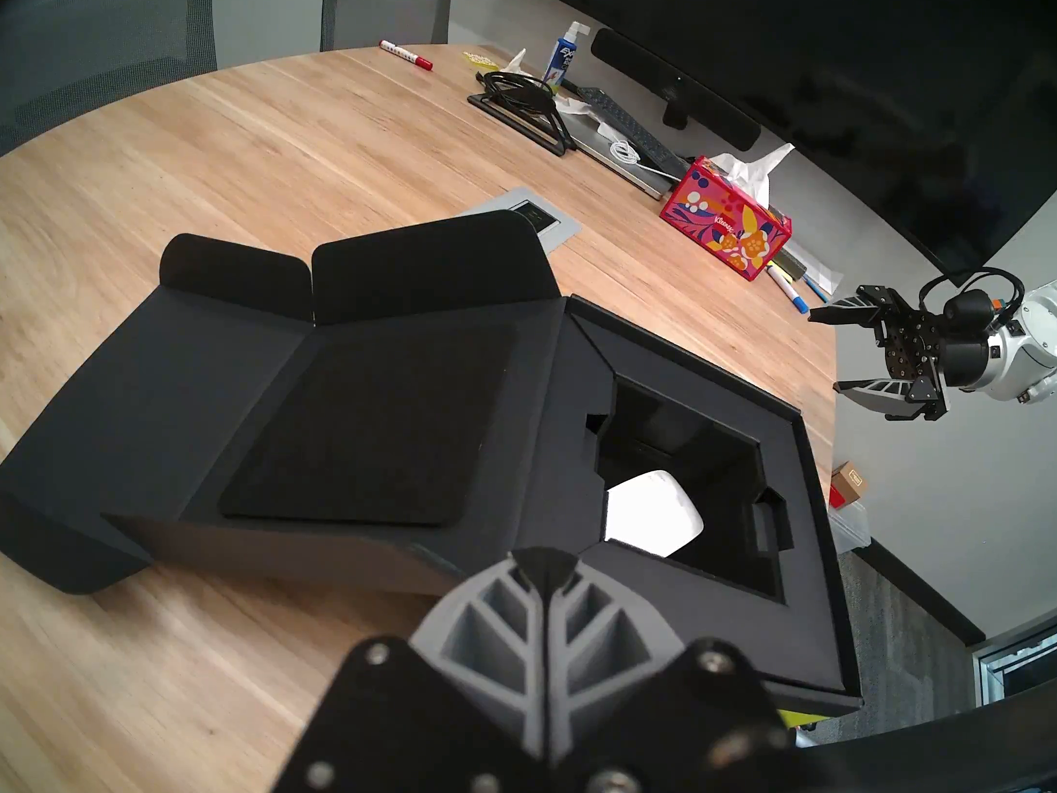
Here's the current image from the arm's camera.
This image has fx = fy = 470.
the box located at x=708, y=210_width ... 5 inches.
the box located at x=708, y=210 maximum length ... 9 inches.
